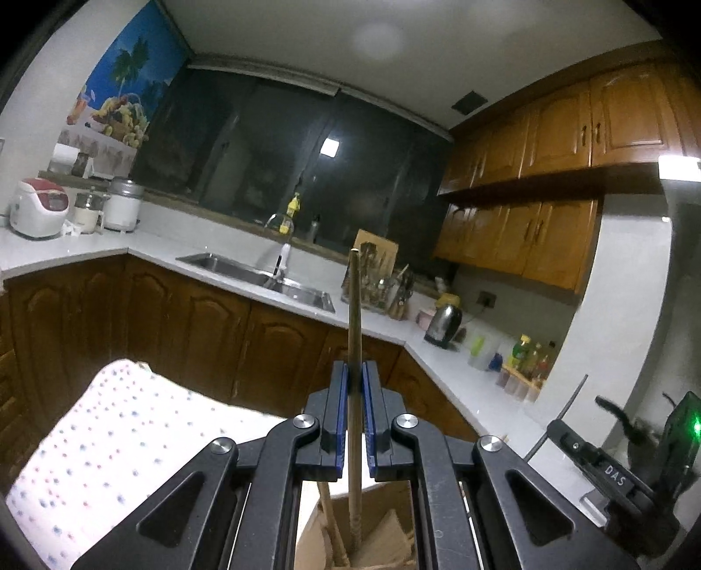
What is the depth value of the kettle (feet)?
~4.4 feet

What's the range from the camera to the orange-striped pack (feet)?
This image doesn't seem to have an orange-striped pack in it.

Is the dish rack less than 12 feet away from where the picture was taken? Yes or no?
yes

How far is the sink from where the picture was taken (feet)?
~4.8 feet

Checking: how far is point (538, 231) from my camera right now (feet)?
~3.1 feet

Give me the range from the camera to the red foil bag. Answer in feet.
I can't find the red foil bag in this picture.

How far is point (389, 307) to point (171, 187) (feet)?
~5.8 feet

